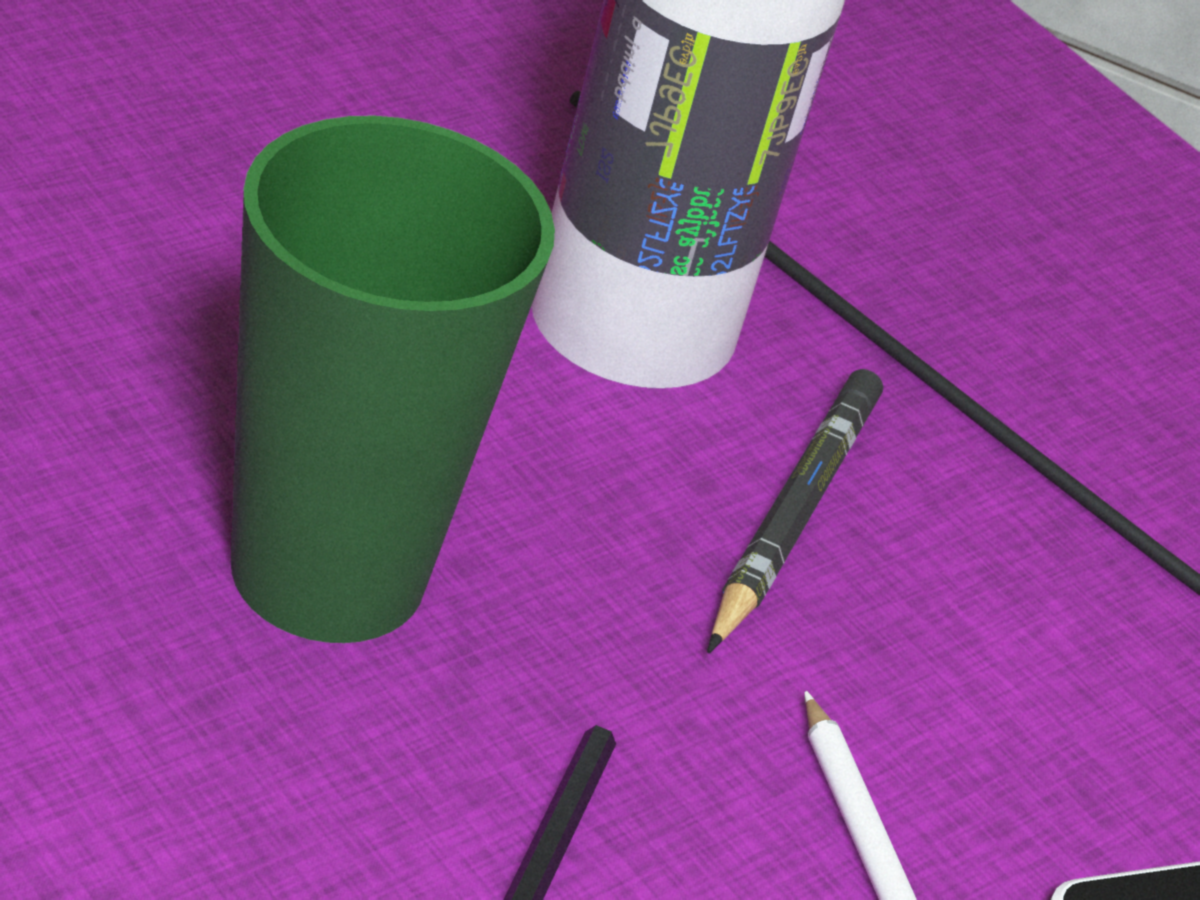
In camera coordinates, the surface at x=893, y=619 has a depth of 0.699 metres.
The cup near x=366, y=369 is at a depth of 0.583 metres.
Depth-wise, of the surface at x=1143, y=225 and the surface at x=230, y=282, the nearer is the surface at x=230, y=282.
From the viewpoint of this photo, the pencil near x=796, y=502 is 0.710 metres away.
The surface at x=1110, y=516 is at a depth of 0.741 metres.
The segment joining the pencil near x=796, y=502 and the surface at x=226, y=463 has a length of 0.149 metres.
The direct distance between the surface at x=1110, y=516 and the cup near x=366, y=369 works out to 0.251 metres.
